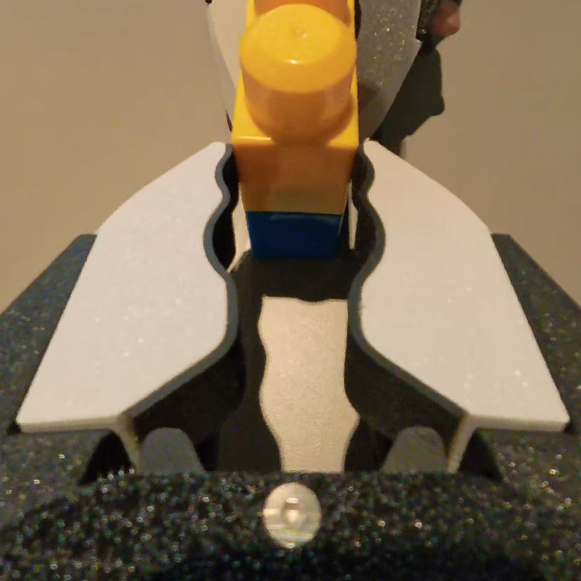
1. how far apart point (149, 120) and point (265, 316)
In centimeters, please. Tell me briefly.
Taking depth into account, point (149, 120) and point (265, 316) are 10.3 centimeters apart.
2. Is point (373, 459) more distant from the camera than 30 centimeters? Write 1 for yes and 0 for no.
0
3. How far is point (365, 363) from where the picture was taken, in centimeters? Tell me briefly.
The distance between the lens and point (365, 363) is 7.5 centimeters.
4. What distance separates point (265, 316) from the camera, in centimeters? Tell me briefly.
The estimated depth of point (265, 316) from the camera is 17.7 centimeters.
